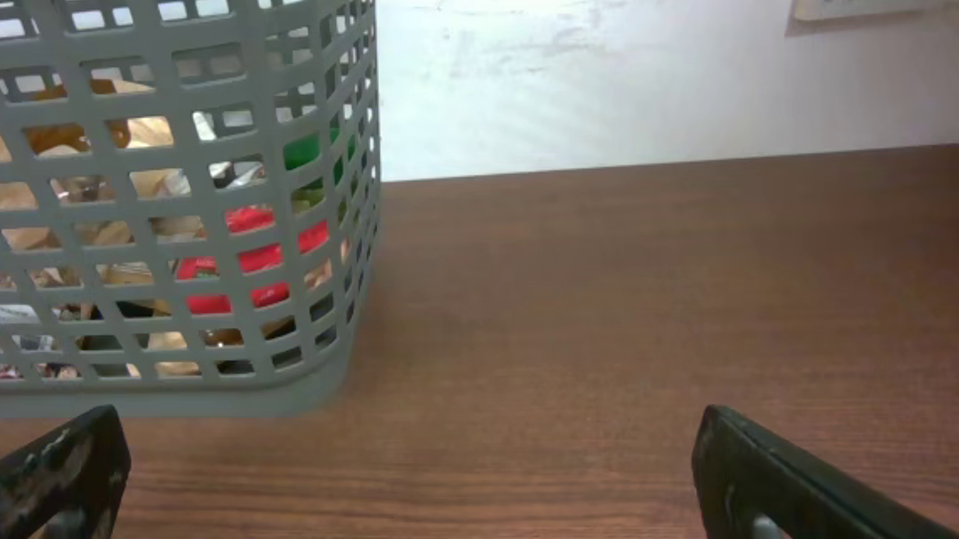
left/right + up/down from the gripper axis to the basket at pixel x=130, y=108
11.3 centimeters left; 2.7 centimeters up
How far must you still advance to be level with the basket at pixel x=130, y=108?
~14.2 centimeters
